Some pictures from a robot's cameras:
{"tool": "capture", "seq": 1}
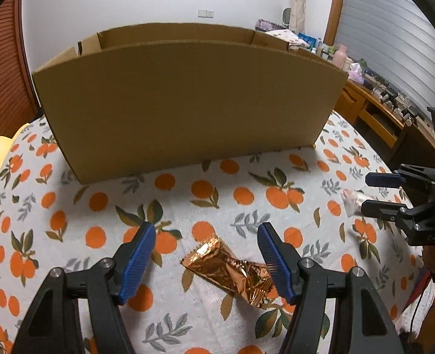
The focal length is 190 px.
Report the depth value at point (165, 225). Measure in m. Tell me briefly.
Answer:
Estimated at 0.144 m.
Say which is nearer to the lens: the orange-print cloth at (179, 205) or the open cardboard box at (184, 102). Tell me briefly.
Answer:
The open cardboard box sits closer.
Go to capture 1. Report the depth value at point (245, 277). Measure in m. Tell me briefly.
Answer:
The depth is 0.112 m.
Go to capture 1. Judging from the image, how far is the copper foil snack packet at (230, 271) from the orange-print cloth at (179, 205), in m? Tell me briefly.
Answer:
About 0.071 m, straight-line.
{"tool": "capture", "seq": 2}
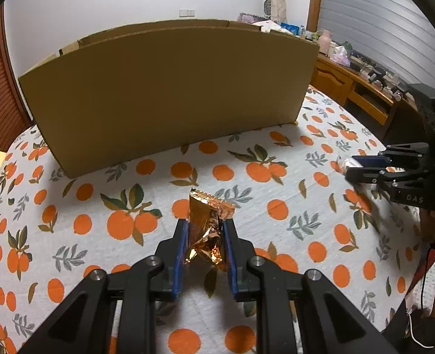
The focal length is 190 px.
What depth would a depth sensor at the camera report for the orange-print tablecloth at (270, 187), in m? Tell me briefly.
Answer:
I'd estimate 0.170 m.
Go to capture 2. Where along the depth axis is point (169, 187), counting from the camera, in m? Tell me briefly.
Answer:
It's roughly 0.161 m from the lens.
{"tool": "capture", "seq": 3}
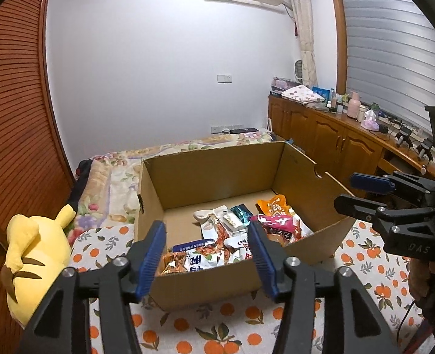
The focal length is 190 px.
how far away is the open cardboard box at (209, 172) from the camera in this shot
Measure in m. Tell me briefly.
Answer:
Somewhere near 0.375 m.
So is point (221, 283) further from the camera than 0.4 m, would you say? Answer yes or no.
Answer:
No.
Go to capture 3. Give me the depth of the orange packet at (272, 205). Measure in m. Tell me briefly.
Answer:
It's roughly 0.368 m from the lens.
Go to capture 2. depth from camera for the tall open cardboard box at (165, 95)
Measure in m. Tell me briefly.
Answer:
Looks like 0.141 m.
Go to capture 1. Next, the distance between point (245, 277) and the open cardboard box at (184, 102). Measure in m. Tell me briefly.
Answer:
Just about 0.131 m.
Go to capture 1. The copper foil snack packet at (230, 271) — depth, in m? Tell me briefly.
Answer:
Roughly 0.117 m from the viewpoint.
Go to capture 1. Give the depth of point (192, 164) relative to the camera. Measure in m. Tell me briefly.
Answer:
Its depth is about 0.190 m.
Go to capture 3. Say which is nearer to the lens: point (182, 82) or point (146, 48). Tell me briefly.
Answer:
It's point (146, 48).
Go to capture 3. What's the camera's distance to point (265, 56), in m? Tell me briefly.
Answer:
It's 1.841 m away.
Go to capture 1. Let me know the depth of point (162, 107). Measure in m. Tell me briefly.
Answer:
Maybe 0.126 m.
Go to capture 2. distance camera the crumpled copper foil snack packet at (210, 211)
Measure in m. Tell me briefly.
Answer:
Its depth is about 0.119 m.
